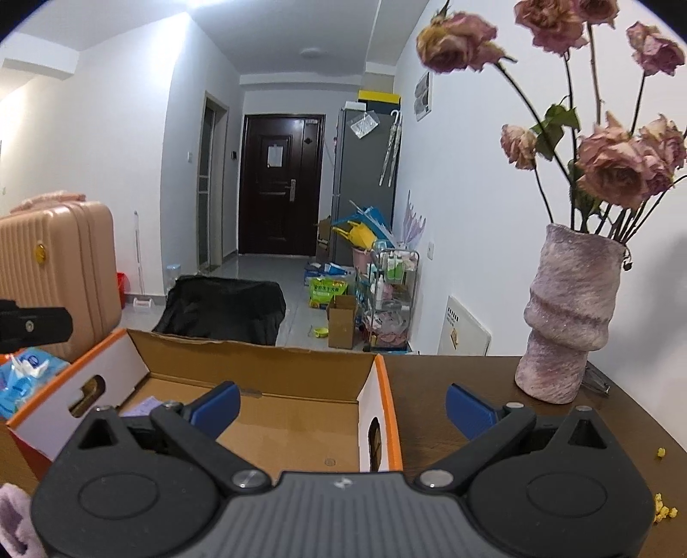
For this image, determine the depth of the point at (397,392). Measure in feet. -> 1.3
The point at (211,238): more than 5.7 ft from the lens or not? Return a boolean. -> True
Guess how far the point at (379,237) is from the lens. Measure in feet. -> 7.8
Could you check which is nearer to the camera, the point at (352,44) or the point at (127,195)? -> point at (127,195)
Give the depth of the point at (81,344) relative to the camera. Measure in feet. -> 1.2
Work out how far the point at (442,239) is from the camera's viewpoint. Measure in feet. -> 5.1
Estimate, in the real 3D scene, the distance from the point at (397,392) to the point at (379,237). Measure in feet. -> 6.9
